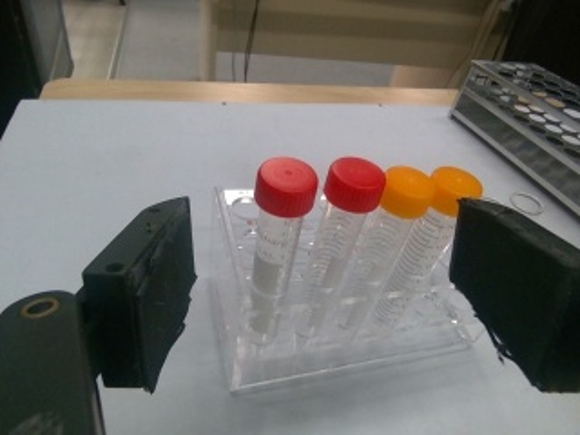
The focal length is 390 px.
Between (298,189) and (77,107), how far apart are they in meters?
0.349

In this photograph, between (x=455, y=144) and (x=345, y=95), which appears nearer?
(x=455, y=144)

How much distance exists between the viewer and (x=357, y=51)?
1.628 metres

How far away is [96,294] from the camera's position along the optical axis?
2.59 inches

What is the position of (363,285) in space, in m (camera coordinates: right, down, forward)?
(0.033, 0.030, 0.177)

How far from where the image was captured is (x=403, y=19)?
157.3 cm

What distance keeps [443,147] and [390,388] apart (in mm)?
306

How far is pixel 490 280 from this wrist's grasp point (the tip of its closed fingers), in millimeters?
45

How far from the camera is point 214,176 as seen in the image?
1.102ft

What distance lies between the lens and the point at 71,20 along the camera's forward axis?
2.502m

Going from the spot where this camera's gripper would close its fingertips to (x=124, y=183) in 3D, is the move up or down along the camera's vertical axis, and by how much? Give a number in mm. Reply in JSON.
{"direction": "up", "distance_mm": 29}

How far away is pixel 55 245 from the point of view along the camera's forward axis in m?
0.253

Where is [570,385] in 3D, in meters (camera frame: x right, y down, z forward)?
(0.052, 0.031, 0.073)

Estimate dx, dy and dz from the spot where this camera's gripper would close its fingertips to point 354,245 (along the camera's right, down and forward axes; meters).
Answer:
(0.018, 0.009, 0.047)

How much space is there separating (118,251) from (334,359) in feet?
0.585

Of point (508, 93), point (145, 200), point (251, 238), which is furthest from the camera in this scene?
point (508, 93)

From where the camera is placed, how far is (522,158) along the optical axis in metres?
0.416

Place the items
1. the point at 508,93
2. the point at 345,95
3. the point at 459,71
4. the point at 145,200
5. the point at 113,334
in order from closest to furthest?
the point at 113,334, the point at 145,200, the point at 508,93, the point at 345,95, the point at 459,71

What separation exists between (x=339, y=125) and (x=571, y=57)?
1171 millimetres

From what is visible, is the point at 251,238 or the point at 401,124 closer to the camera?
the point at 251,238

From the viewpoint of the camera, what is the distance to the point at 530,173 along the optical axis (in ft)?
1.334

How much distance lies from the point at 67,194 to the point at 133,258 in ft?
0.857

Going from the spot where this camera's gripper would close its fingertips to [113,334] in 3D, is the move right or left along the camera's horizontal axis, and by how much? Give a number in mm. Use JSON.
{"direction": "left", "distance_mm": 39}

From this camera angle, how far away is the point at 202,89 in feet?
1.644

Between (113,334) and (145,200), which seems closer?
(113,334)

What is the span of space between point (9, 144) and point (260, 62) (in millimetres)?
2200

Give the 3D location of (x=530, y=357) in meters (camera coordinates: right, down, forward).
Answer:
(0.046, 0.027, 0.076)
